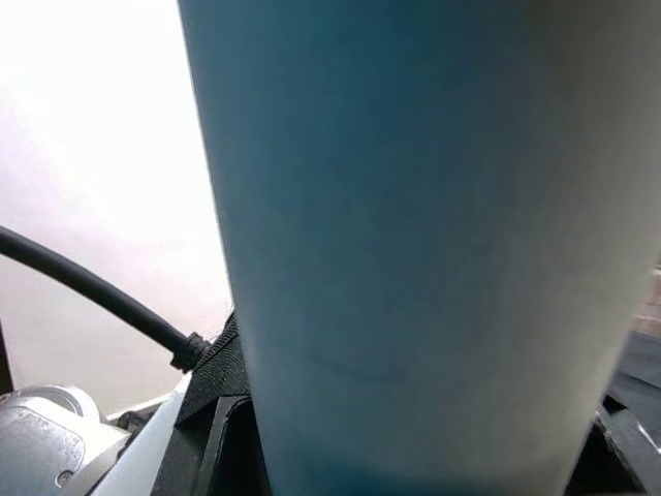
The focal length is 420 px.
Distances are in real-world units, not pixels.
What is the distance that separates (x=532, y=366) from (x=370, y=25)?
4.1 centimetres

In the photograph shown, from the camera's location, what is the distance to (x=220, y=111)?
0.045 metres

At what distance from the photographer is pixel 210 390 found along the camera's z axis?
7.0 centimetres

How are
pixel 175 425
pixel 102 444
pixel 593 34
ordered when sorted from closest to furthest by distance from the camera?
pixel 593 34 → pixel 175 425 → pixel 102 444

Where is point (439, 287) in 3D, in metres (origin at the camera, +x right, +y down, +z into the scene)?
(0.011, 0.005, 0.043)

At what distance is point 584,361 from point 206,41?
57 millimetres

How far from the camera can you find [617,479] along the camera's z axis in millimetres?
61

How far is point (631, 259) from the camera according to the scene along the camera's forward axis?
46 mm

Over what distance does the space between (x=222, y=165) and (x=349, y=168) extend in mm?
16

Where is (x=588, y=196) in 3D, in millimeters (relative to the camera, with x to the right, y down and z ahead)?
(25, -5, 41)

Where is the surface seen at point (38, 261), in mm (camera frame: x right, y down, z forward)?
(-89, 5, 126)

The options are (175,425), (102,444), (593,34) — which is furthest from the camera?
(102,444)

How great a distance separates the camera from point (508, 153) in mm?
38

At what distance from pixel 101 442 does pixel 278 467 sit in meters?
0.146

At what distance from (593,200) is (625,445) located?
0.044 meters

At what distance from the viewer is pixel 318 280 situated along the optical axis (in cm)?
4.6

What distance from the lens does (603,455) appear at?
0.207 feet

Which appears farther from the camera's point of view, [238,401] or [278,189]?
[238,401]

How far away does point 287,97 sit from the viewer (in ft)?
0.130

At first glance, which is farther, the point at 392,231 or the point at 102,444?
the point at 102,444

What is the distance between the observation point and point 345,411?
54 mm

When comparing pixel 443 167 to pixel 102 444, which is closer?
pixel 443 167
